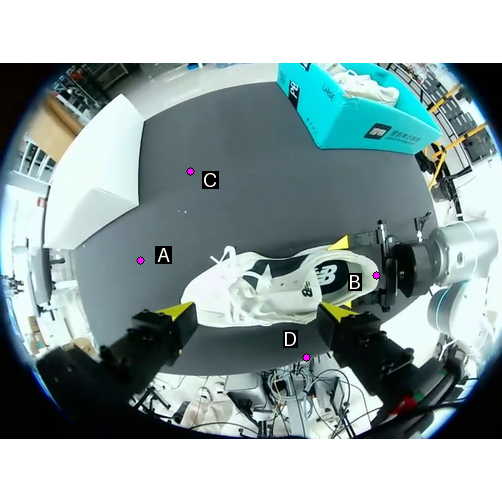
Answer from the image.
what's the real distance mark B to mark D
223 millimetres

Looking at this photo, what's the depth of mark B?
157 millimetres

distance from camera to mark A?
281 millimetres

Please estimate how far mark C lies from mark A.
210 millimetres

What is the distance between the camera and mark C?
287 millimetres

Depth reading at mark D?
267 millimetres

